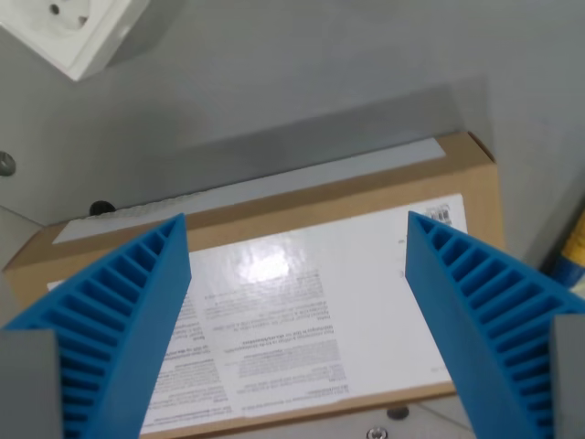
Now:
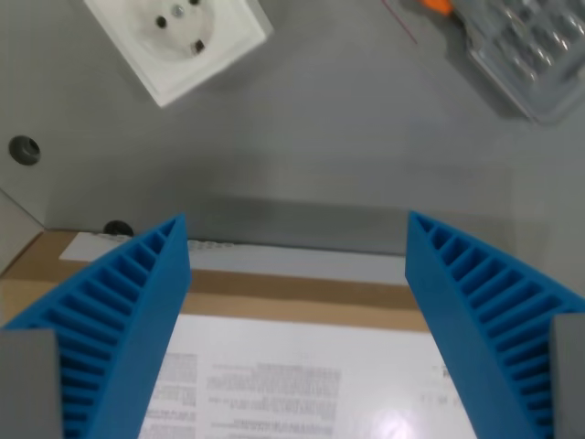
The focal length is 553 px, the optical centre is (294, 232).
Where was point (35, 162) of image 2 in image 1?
[13, 171]
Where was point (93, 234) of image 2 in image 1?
[81, 219]
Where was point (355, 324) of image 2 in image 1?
[312, 222]
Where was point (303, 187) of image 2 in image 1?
[242, 120]
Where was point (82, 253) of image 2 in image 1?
[72, 235]
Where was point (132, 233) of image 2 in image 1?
[114, 210]
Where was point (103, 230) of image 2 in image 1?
[89, 213]
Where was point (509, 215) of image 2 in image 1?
[441, 82]
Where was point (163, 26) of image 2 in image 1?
[57, 12]
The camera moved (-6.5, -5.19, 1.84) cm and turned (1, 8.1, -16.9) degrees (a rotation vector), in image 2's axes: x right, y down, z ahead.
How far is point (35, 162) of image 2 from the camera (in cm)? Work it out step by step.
Match in image 1: (13, 171)
Lens distortion: small
With the camera's turn undone = (13, 171) rotated by (-1, -8.1, 16.9) degrees = (-59, 78)
Parallax in x = -59 - 35 = -94 px
Pixels from centre = -59 - 294 = -353 px
Depth = (focal length * move right - pixels from centre * move ahead) / parallax = (553 * (-6.5) - (-353) * 1.84) / (-94) = (-3594.5 - (-649.52)) / (-94) = -2944.98 / (-94) = 31.3 cm
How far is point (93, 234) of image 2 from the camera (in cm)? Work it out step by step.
Match in image 1: (81, 219)
Lens distortion: small
With the camera's turn undone = (81, 219) rotated by (-1, -8.1, 16.9) degrees = (0, 151)
Parallax in x = 0 - 93 = -93 px
Pixels from centre = 0 - 294 = -294 px
Depth = (focal length * move right - pixels from centre * move ahead) / parallax = (553 * (-6.5) - (-294) * 1.84) / (-93) = (-3594.5 - (-540.96)) / (-93) = -3053.54 / (-93) = 32.8 cm
